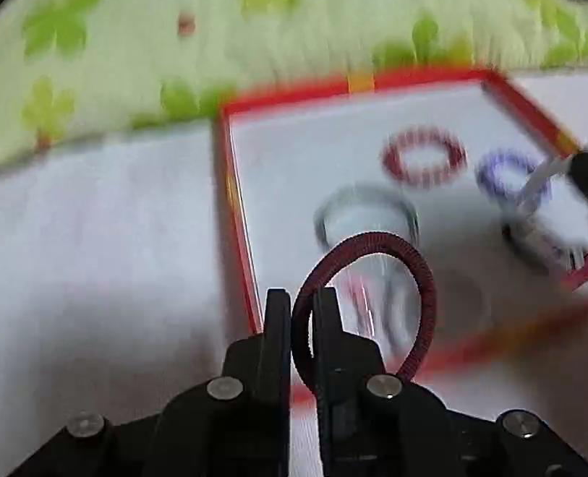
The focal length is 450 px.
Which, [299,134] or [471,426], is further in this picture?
[299,134]

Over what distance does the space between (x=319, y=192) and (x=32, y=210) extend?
23.8 cm

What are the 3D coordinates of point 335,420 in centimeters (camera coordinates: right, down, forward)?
(0.8, 3.5, 7.9)

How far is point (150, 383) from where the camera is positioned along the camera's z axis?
225 mm

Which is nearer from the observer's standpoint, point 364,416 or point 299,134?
point 364,416

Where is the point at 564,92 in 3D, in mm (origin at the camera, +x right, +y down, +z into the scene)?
(308, -157, 415)

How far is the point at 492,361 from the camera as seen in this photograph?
218 mm

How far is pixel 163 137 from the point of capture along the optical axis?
0.39 metres

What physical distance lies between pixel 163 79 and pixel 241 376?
1.091 ft

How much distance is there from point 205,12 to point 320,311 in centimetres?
34.1

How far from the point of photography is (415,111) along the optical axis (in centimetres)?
37.4

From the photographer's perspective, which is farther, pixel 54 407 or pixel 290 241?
pixel 290 241

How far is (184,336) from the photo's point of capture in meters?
0.25

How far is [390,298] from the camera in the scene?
24.9 cm

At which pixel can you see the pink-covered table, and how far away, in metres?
(20, 270), 0.282 metres

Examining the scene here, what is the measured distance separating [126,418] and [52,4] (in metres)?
0.40

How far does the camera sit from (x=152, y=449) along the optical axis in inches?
2.57

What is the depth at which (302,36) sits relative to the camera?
367 millimetres
